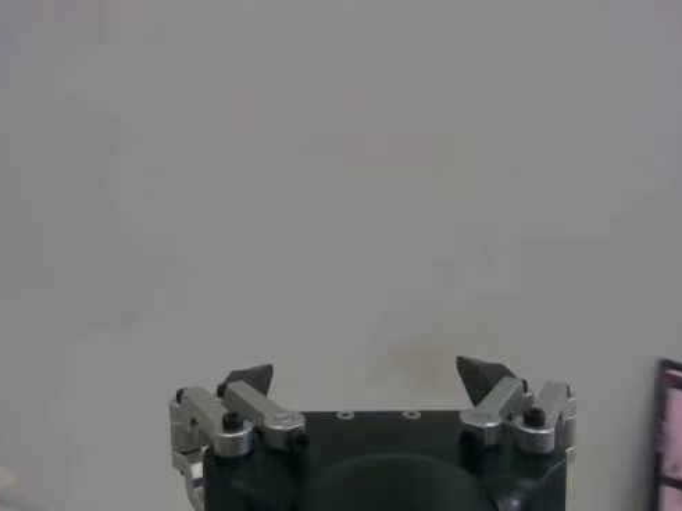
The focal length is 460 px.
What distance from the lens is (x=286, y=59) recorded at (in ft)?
2.160

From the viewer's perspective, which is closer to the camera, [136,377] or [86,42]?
[136,377]

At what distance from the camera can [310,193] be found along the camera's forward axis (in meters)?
0.638

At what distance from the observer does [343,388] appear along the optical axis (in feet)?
2.025

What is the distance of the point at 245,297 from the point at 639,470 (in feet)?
1.962

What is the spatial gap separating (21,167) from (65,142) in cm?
7.2

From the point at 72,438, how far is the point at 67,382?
2.88 inches

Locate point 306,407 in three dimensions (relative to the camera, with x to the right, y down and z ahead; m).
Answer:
(-0.046, 0.205, 0.613)

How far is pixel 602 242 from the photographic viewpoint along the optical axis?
0.644 m

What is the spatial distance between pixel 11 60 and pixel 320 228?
0.527m

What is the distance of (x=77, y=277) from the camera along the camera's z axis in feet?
2.109

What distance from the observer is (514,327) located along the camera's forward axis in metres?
0.632

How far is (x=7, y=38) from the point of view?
0.688m

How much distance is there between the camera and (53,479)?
1.949ft

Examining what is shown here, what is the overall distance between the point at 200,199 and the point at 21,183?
0.264 m

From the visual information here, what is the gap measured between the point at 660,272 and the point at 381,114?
18.10 inches

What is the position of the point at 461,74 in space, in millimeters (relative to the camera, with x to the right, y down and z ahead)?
(172, -258, 652)

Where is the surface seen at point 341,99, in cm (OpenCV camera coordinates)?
(0.0, -22.0, 64.9)

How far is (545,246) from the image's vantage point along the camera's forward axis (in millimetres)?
641
